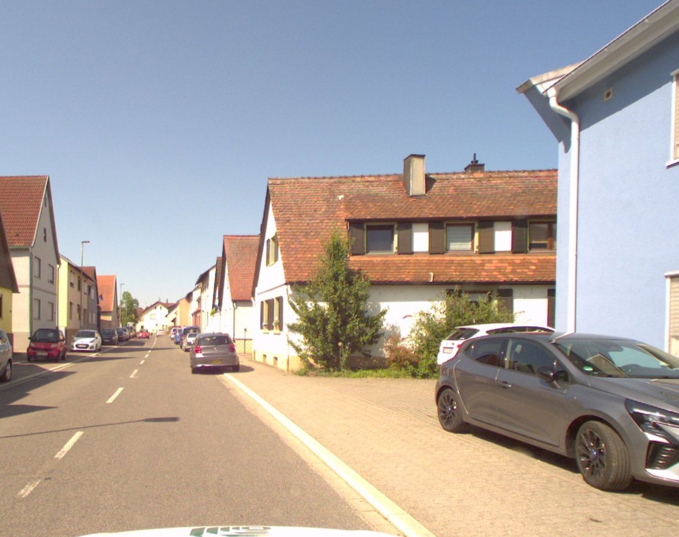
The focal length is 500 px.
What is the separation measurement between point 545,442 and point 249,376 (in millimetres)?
10443

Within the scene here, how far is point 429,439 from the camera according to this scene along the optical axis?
6693mm

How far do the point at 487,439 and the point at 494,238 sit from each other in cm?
1328

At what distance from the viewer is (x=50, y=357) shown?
20.7 meters

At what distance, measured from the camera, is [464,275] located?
18226 millimetres

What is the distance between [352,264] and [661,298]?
10.9 metres

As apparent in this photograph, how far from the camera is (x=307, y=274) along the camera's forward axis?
17908 mm

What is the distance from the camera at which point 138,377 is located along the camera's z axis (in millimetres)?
14307

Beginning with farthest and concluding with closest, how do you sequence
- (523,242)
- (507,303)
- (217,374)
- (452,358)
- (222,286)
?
(222,286) > (523,242) > (507,303) > (217,374) > (452,358)

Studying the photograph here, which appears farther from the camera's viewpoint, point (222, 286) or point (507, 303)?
point (222, 286)

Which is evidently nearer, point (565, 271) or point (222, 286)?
point (565, 271)

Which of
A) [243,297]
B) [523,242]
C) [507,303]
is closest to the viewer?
[507,303]

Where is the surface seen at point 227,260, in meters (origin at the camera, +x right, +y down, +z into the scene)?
(-7.47, -0.60, 32.72)

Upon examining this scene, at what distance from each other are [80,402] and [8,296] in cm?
1930

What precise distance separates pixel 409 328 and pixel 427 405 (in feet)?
26.4

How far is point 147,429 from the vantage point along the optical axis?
22.5ft

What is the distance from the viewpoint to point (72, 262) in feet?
130

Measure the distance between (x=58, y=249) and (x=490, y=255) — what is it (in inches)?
1221

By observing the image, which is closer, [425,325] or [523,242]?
[425,325]

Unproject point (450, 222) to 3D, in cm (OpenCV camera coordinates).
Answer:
(367, -150, 1951)

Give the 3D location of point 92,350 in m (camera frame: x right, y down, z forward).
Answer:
(-16.67, 5.30, 30.76)

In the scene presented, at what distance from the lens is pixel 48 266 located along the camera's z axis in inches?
1290

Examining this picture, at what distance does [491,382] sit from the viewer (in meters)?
6.66
